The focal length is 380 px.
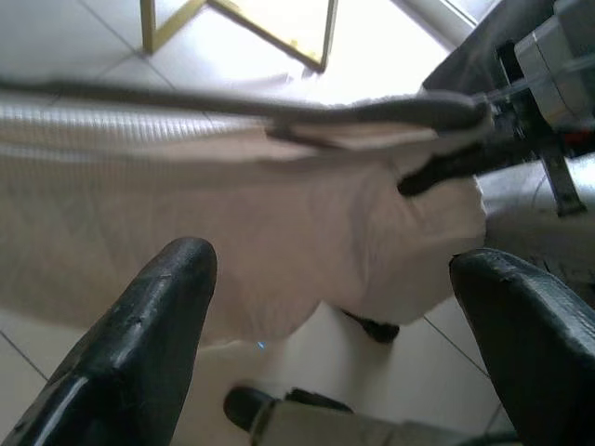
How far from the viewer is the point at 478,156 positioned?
0.24 metres

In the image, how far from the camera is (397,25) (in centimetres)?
100.0

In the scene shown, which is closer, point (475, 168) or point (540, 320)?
point (540, 320)

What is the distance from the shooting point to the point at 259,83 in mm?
850

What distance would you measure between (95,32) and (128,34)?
0.07 metres

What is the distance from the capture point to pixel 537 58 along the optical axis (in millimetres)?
207

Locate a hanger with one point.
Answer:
(373, 114)

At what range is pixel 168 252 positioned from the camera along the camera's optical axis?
90 mm

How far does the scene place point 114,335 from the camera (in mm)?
59

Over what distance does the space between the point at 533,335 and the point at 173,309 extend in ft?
0.22

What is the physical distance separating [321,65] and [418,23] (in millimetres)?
346

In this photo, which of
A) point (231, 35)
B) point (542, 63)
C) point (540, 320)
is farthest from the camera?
point (231, 35)

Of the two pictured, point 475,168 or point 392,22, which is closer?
point 475,168

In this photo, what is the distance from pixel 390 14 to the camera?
3.305 feet

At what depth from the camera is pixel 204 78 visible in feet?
2.69

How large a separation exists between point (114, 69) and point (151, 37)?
0.340 feet

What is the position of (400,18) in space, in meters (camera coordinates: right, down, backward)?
(0.283, -0.560, -1.011)

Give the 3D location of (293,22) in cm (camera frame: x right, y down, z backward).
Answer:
(-0.9, -49.6, -92.0)
